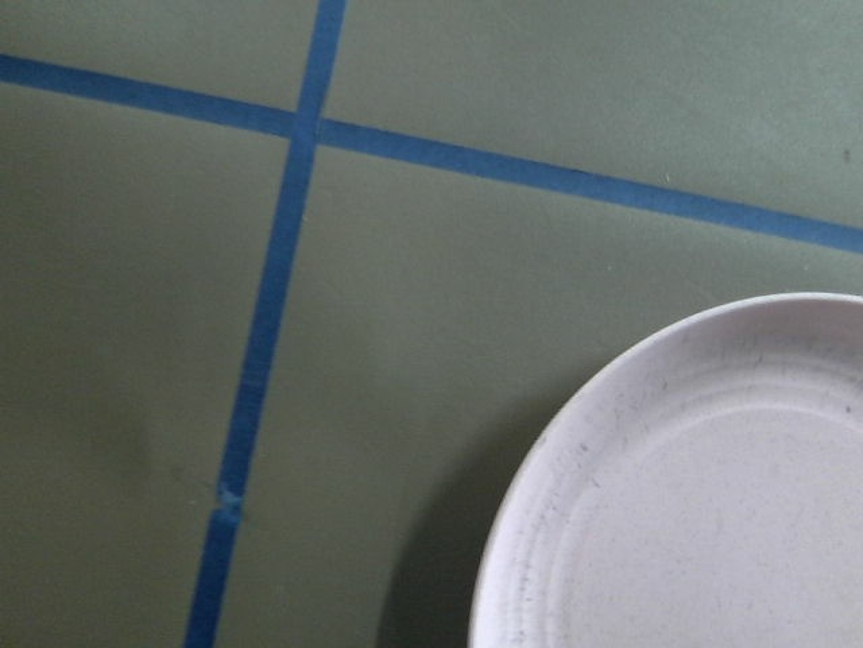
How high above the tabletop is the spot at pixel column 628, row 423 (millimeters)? 16mm
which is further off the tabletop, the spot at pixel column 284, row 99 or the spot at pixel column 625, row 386 The spot at pixel column 625, row 386
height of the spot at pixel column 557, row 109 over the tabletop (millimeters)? 0mm
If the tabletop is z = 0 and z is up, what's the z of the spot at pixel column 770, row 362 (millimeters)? 15mm
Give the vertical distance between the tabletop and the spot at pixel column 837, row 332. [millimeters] 21mm
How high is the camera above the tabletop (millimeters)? 226mm
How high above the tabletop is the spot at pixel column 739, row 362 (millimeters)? 17mm
